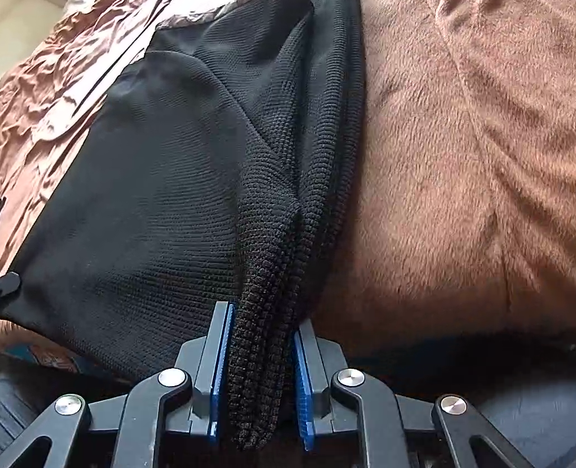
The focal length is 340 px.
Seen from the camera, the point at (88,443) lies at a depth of 0.061 meters.
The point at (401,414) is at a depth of 0.079 meters.
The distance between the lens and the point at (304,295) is 0.126 meters.
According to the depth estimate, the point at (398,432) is 0.068 meters from the camera.
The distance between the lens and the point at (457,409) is 0.074 meters.
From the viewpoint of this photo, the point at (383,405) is 0.078 meters away.
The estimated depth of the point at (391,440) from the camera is 0.065 meters.
